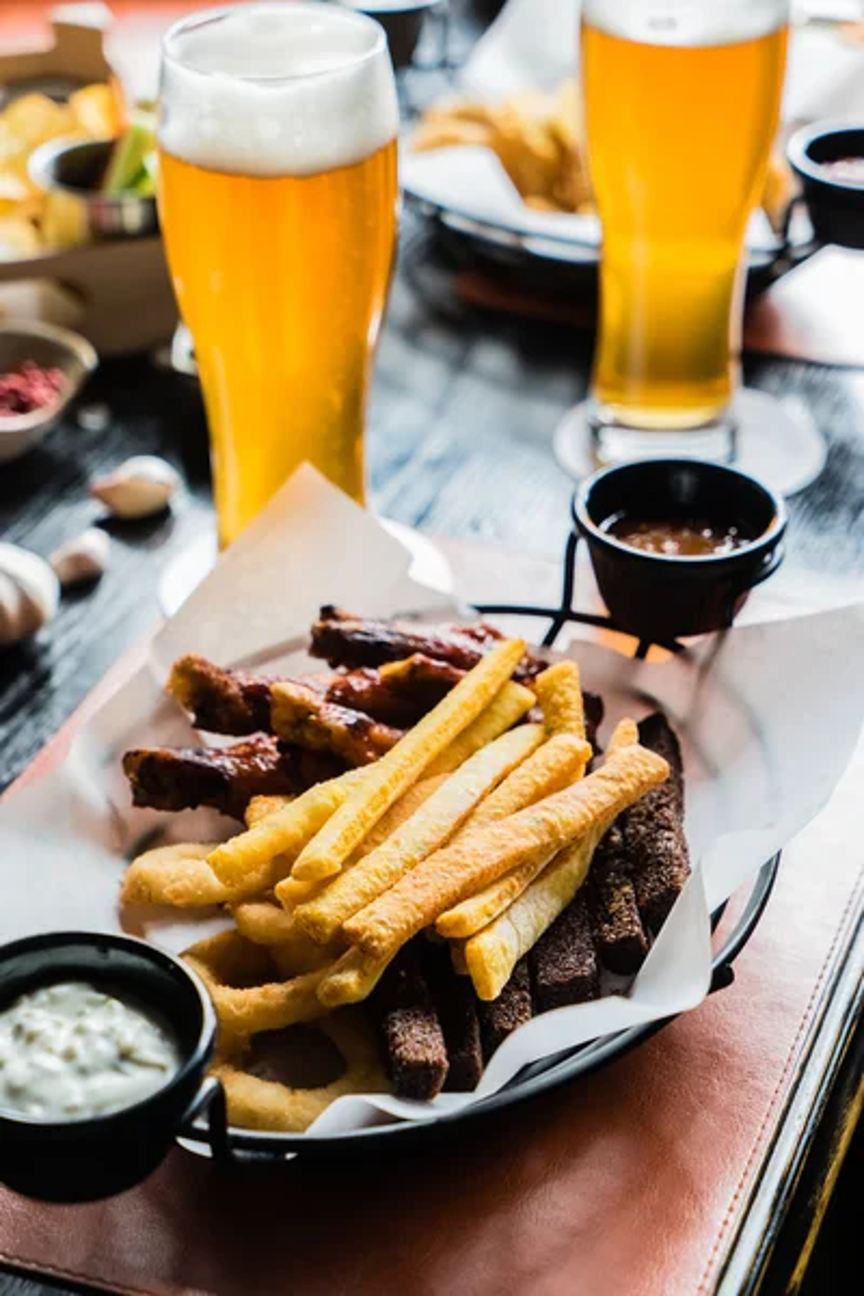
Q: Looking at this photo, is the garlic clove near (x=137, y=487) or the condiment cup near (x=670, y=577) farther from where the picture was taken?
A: garlic clove
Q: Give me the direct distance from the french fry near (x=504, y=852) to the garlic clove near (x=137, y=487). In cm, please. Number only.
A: 33.5
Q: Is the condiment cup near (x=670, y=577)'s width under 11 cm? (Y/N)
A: Y
